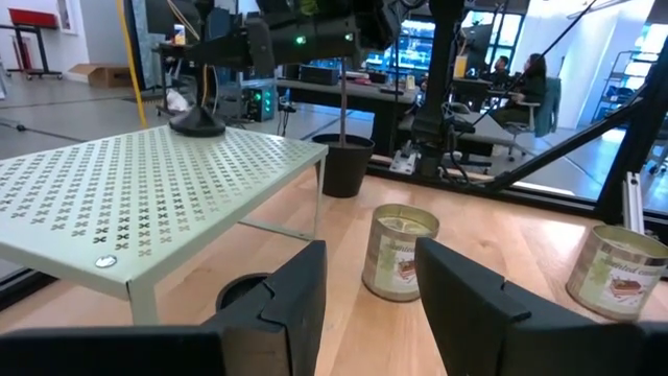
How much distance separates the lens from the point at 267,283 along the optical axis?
7.4cm

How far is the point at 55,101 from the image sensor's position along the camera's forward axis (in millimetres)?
3914

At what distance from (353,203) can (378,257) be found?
10.11 inches

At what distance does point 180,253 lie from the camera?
19.9 centimetres

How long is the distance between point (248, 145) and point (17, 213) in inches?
9.25

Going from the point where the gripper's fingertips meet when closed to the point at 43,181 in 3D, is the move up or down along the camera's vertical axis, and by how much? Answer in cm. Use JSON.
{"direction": "up", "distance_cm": 2.7}

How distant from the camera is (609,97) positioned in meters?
3.96

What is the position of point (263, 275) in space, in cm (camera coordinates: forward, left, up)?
(13.3, 2.9, -3.3)

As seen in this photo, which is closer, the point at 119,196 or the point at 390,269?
the point at 119,196

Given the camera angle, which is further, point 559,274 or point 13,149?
point 13,149

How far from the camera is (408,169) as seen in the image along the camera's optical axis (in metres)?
0.79

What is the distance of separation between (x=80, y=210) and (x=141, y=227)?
4.9 centimetres

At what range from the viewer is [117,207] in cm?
23.3

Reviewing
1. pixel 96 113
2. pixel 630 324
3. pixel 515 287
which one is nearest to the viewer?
pixel 630 324

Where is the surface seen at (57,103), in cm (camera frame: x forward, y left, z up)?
(382.8, 319.3, 100.8)

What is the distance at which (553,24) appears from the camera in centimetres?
373.1

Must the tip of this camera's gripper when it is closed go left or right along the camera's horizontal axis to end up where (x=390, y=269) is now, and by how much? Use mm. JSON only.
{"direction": "right", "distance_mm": 49}

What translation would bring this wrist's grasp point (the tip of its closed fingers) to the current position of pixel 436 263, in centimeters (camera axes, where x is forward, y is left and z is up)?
(-2.2, -1.6, 0.1)

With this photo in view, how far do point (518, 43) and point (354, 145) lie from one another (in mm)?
4116

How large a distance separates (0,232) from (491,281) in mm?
254

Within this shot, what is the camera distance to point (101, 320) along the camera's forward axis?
0.31 m

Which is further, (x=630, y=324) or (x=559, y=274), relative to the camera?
(x=559, y=274)

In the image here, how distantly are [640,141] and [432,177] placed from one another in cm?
37.6

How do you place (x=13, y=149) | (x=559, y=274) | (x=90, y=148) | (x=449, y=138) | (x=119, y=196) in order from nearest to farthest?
(x=119, y=196), (x=90, y=148), (x=559, y=274), (x=449, y=138), (x=13, y=149)

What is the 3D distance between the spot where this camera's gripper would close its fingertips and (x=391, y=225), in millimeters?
292

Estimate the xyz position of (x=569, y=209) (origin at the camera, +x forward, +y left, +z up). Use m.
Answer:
(0.693, -0.482, -0.036)

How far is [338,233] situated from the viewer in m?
0.51
